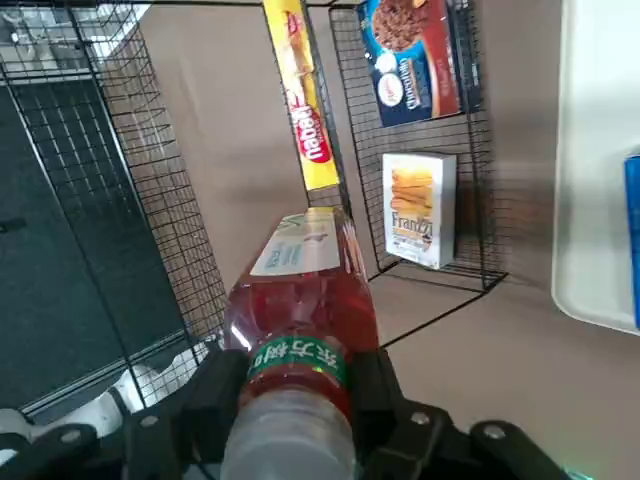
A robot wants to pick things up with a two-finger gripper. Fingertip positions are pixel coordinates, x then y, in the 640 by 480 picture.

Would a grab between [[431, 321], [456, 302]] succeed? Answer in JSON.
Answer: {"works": true}

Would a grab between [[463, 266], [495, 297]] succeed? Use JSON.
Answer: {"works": false, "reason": "misses"}

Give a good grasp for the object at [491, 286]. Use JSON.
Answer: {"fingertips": [[435, 293], [462, 327]]}

